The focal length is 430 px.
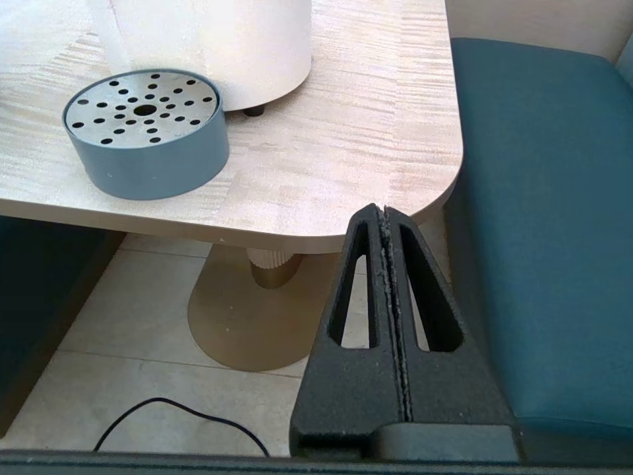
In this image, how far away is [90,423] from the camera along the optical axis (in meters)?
0.925

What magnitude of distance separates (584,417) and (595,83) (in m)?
0.978

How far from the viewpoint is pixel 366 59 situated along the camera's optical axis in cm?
52.4

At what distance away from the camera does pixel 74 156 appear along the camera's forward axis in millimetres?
383

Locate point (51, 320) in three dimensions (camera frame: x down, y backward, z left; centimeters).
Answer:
(18.9, -98.3, 59.8)

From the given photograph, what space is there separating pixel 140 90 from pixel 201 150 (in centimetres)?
9.1

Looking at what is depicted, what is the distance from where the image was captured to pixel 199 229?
33.1 centimetres

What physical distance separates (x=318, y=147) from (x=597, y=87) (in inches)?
42.49

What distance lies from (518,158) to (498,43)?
0.607m

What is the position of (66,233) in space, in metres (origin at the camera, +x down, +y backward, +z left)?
(-0.008, -0.992, 0.568)

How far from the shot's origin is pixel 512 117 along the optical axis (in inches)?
39.17

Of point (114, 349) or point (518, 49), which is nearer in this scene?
point (114, 349)

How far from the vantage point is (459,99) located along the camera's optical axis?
104.6 cm

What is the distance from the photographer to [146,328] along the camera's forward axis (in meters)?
1.076

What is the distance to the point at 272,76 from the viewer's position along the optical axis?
41.0cm

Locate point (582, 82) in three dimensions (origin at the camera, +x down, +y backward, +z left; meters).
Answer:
(-0.428, -1.117, -0.731)

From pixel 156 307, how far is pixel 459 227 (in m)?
0.779

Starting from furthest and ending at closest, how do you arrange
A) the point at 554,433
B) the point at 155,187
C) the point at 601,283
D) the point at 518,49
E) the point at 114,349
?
the point at 518,49
the point at 114,349
the point at 601,283
the point at 554,433
the point at 155,187

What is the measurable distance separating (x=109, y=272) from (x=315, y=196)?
102.5 centimetres

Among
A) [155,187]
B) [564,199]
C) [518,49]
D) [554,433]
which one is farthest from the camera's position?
[518,49]

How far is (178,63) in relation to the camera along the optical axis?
38.3 cm

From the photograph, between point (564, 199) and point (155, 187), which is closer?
point (155, 187)

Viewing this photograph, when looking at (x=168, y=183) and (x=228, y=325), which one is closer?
(x=168, y=183)
